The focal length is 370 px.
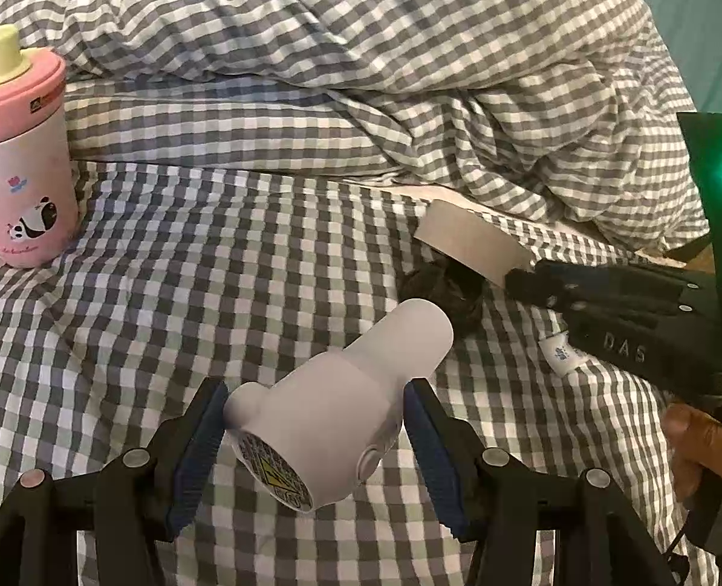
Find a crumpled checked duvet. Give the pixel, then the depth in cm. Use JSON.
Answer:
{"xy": [329, 11], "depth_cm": 20.3}

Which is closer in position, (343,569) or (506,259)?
(343,569)

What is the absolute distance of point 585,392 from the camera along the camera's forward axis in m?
0.244

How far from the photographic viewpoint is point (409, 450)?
18.4cm

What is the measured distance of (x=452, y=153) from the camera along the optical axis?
33.8cm

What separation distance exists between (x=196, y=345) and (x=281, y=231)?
0.105 meters

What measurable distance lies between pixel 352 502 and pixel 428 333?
0.087 metres

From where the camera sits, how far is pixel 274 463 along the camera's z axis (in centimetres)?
9.6

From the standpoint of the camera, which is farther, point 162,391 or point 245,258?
point 245,258

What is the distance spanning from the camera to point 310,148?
28.5cm

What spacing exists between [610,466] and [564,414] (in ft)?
0.195

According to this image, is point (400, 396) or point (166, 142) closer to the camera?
point (400, 396)

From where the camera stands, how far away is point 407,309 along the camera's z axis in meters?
0.159

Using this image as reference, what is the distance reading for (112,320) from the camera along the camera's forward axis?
7.02 inches

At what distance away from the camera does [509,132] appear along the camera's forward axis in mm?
317

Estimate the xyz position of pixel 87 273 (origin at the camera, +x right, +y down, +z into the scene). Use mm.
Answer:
(-172, -12, 191)

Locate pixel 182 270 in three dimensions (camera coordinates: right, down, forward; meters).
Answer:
(-0.110, -0.014, 0.212)

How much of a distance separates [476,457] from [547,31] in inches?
12.64

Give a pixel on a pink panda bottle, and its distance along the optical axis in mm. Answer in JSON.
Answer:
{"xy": [17, 150], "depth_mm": 126}
